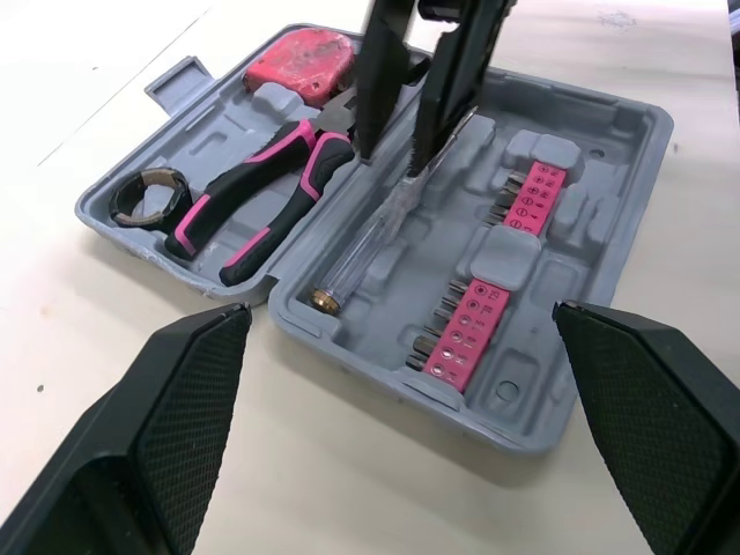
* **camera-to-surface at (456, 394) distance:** 15.6 centimetres
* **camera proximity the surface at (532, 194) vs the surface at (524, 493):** the surface at (524, 493)
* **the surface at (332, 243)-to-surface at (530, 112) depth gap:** 5.3 centimetres
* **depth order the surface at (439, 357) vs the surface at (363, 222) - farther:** the surface at (363, 222)
